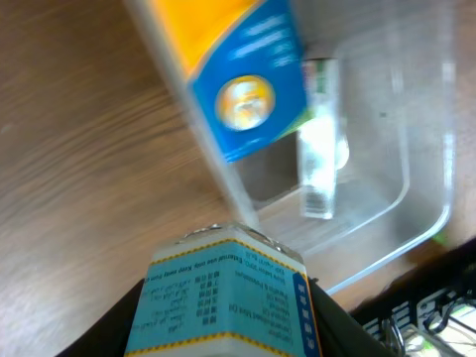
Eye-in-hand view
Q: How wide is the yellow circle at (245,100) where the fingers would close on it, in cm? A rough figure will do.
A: 3 cm
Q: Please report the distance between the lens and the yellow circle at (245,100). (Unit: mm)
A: 158 mm
